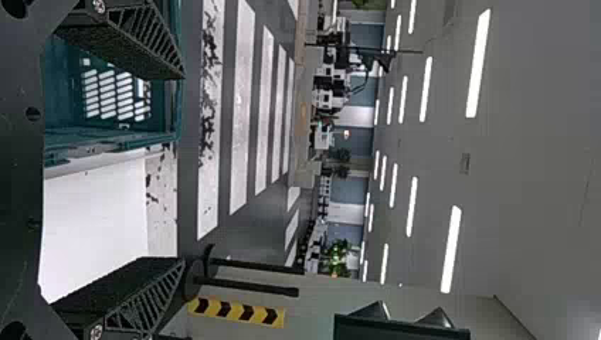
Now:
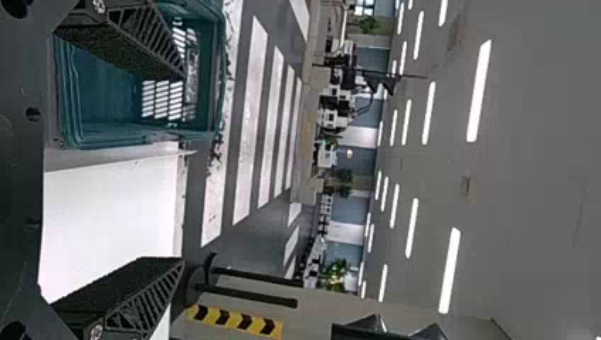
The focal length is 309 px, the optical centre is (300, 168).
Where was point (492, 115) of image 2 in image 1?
[492, 89]
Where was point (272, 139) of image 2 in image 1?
[266, 124]
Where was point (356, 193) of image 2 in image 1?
[355, 173]
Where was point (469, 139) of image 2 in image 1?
[469, 115]
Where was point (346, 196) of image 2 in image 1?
[345, 176]
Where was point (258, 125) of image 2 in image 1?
[251, 110]
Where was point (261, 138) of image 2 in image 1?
[254, 123]
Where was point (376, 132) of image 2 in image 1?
[372, 111]
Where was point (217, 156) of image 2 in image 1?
[208, 145]
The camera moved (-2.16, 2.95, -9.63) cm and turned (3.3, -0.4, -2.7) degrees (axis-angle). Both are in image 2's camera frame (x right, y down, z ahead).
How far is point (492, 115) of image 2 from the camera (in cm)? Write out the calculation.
In image 1: (492, 89)
Lens distortion: small
Corrected for the turn = (492, 89) rotated by (-3.3, 0.4, 2.7) degrees = (496, 116)
Shift in x = 496 - 492 = 4 px, too small to triangulate
Depth by eye: about 345.8 cm
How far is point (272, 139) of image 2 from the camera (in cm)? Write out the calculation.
In image 1: (266, 124)
Lens distortion: small
Corrected for the turn = (266, 124) rotated by (-3.3, 0.4, 2.7) degrees = (270, 141)
Shift in x = 270 - 272 = -2 px, too small to triangulate
Depth by eye: about 462.9 cm
